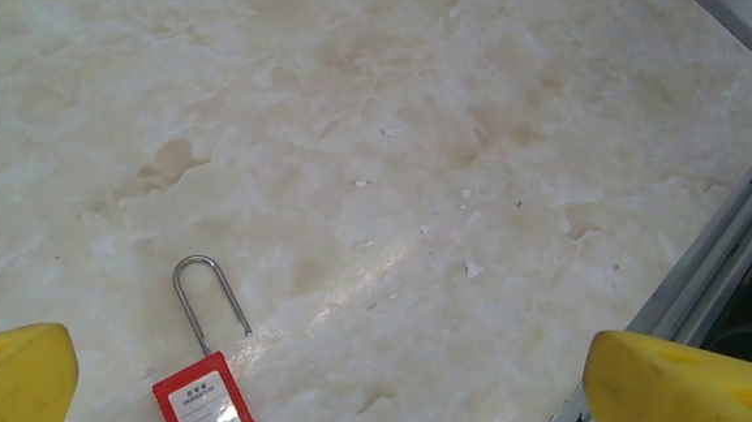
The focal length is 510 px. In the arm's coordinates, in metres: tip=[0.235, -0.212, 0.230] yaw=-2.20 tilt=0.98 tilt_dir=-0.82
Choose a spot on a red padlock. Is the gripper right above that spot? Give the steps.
Red padlock: at (202, 417)
Where the gripper would land: (226, 413)
Gap right in the picture ≈ -0.011 m
Gap up in the picture ≈ -0.002 m
Picture right, in the arm's axes = (cos(yaw), sin(yaw)) = (cos(-2.20), sin(-2.20)) = (-0.589, -0.808)
Picture up, in the arm's axes = (-sin(yaw), cos(yaw)) = (0.808, -0.589)
Move = gap right * picture right + gap up * picture up = -0.011 * (-0.589, -0.808) + (-0.002) * (0.808, -0.589) = (0.005, 0.010) m
Target = tip + move = (0.235, -0.212) + (0.005, 0.010) = (0.240, -0.202) m
Length of the move = sqrt(0.005^2 + 0.010^2) = 0.011 m
Lined up (within 0.02 m)? 0.011 < 0.02, so yes
